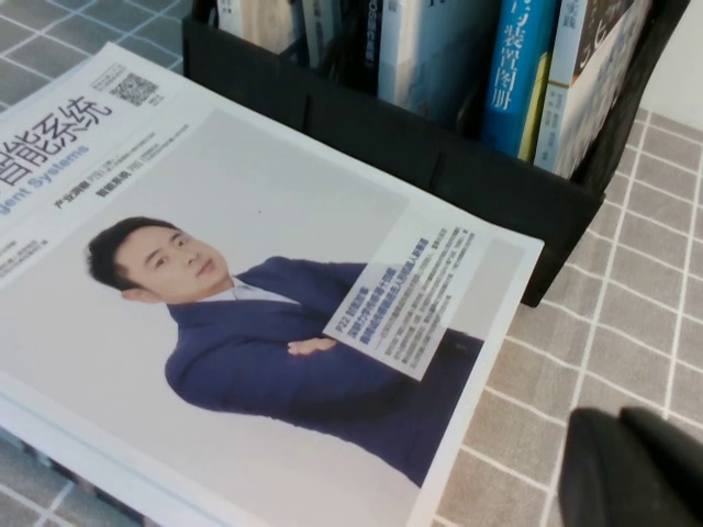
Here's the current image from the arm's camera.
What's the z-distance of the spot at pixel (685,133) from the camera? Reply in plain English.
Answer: Roughly 551 mm.
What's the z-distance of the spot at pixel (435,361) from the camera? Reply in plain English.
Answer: Roughly 309 mm.
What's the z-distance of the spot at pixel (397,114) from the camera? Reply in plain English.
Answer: Roughly 352 mm.
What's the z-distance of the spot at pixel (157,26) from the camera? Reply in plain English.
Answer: Roughly 454 mm.
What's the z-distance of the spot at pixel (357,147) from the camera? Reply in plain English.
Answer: Roughly 379 mm.
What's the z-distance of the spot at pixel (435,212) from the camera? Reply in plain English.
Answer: Roughly 371 mm.
